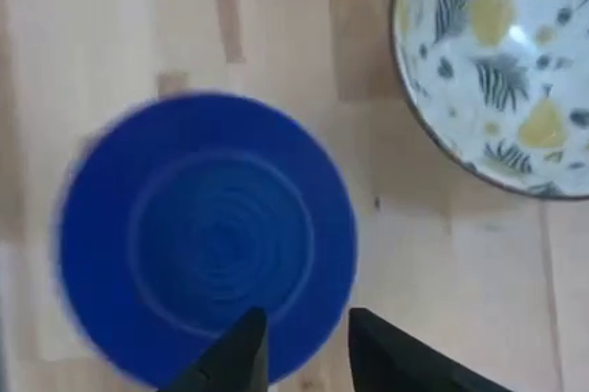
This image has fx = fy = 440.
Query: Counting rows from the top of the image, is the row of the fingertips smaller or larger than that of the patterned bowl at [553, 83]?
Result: larger
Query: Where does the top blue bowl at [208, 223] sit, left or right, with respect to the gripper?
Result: left
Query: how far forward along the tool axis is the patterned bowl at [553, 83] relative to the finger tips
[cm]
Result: 10.9 centimetres
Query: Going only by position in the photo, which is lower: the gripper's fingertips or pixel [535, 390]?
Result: pixel [535, 390]
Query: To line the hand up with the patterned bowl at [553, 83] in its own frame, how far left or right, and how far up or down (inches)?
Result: right by 4.5 inches; up by 2.2 inches
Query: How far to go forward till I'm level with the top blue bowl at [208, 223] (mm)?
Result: 109 millimetres
